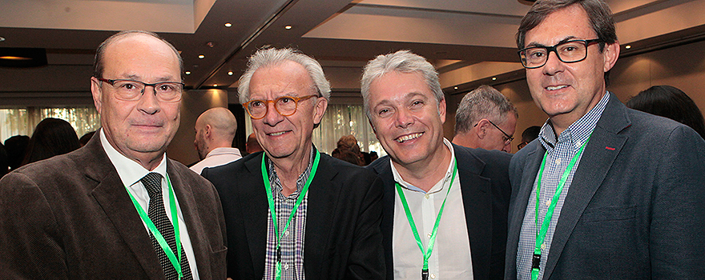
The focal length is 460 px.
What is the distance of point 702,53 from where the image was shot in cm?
780

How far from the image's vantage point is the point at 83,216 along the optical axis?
129 cm

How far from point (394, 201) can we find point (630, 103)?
5.10 ft

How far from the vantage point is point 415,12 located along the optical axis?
772 cm

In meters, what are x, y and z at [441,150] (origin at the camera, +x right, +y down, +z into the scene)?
(0.42, 0.05, 2.13)

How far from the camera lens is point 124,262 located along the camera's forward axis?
1.31m

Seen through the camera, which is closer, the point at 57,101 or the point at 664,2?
the point at 664,2

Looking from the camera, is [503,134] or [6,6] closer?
[503,134]

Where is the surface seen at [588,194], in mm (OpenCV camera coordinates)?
(765, 178, 1484)

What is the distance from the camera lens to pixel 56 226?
1.22 meters

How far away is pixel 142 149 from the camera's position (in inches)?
57.4

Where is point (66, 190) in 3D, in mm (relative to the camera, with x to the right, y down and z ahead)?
(-803, 141, 1286)

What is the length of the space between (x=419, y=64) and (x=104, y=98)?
1.26 meters

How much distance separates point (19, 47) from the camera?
7.14 metres

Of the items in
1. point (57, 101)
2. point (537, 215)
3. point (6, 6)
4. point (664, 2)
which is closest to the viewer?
point (537, 215)

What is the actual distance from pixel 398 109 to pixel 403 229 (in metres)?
0.54

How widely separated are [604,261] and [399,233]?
0.84 metres

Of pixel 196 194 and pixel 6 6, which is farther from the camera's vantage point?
pixel 6 6

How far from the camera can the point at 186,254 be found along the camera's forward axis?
1.49m

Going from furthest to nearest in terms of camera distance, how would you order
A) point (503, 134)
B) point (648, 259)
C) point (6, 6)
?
point (6, 6) > point (503, 134) > point (648, 259)

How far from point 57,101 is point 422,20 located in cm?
929

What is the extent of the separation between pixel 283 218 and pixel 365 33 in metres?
6.08

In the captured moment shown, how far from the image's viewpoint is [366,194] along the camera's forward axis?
1.92 meters
